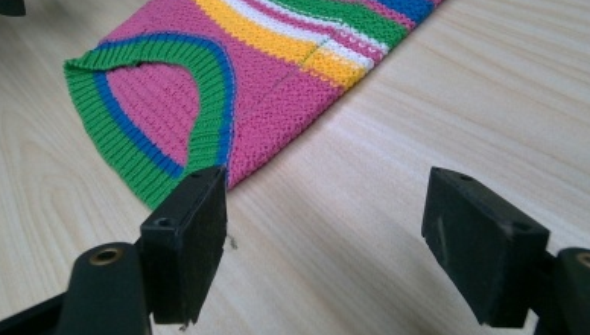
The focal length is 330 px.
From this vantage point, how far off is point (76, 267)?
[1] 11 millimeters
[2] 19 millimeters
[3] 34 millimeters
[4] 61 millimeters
4

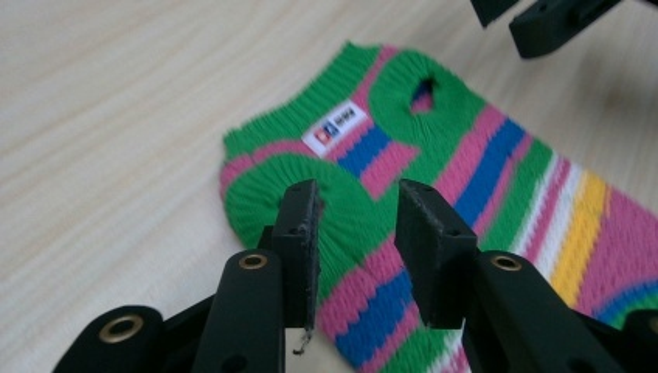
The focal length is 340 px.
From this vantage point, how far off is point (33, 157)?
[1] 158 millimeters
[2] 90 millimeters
1

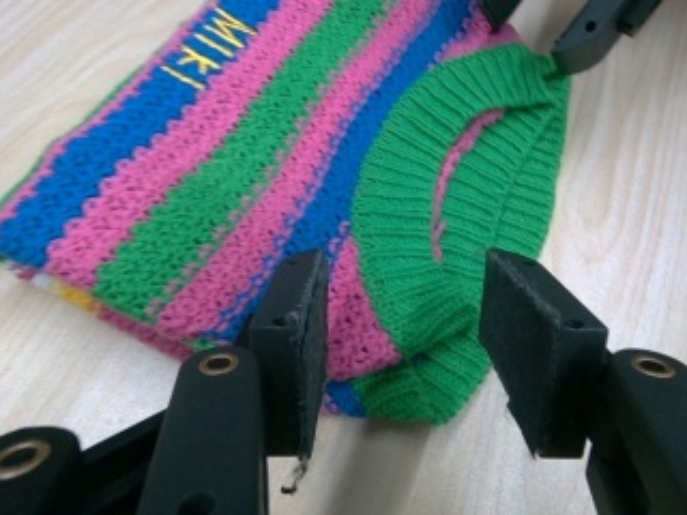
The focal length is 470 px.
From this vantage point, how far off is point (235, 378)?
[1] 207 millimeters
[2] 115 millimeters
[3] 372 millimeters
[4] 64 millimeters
4

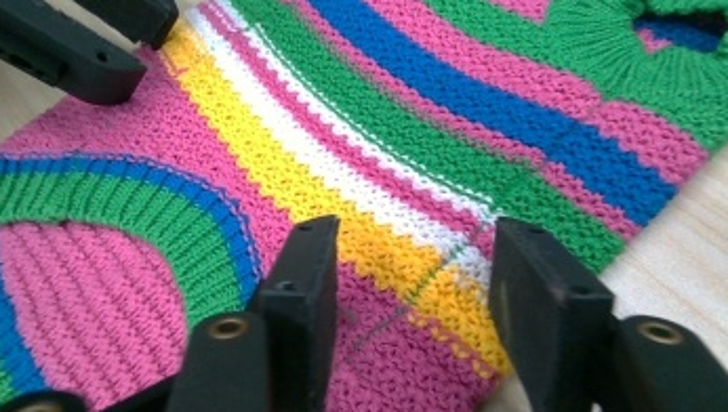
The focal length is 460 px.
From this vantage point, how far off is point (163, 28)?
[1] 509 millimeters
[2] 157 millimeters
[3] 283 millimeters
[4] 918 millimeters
2

